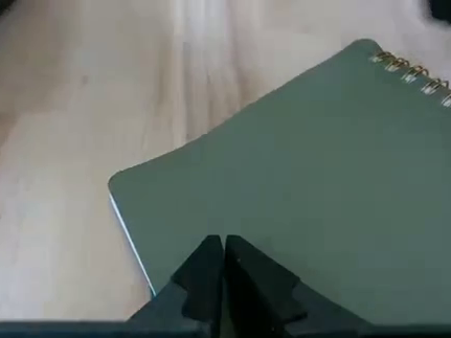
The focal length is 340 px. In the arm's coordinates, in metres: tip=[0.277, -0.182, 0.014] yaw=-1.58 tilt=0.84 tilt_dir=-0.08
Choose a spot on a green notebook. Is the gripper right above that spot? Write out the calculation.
Green notebook: at (347, 188)
Where the gripper would land: (219, 262)
Gap right in the image ≈ 0.046 m
Gap up in the image ≈ 0.024 m
Image right, in the arm's axes = (cos(yaw), sin(yaw)) = (cos(-1.58), sin(-1.58)) = (-0.009, -1.000)
Image up, in the arm's axes = (-sin(yaw), cos(yaw)) = (1.000, -0.009)
Move = gap right × image right + gap up × image up = 0.046 × (-0.009, -1.000) + 0.024 × (1.000, -0.009) = (0.024, -0.046) m
Goal = tip + move = (0.277, -0.182) + (0.024, -0.046) = (0.301, -0.228) m
Length of the move = √(0.024² + (-0.046)²) = 0.052 m
Lined up (within 0.02 m)? 0.052 ≥ 0.02, so no
